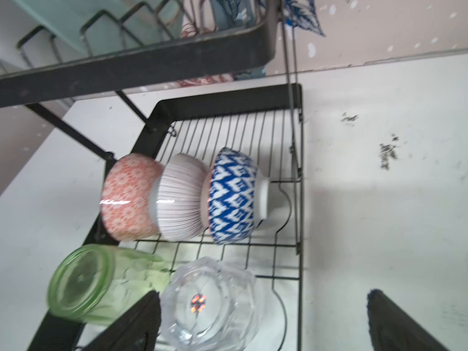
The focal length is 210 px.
The move from the dish rack near x=250, y=120 to the red-flowered bowl near x=134, y=173 in camera left/right, up/down and forward/back is 5 in left, 4 in down and 6 in back.
The blue-patterned bowl near x=237, y=194 is placed, relative to the red-flowered bowl near x=134, y=173, to the right in this shot.
Relative to the blue-patterned bowl near x=237, y=194, the dish rack near x=250, y=120 in camera depth is farther.
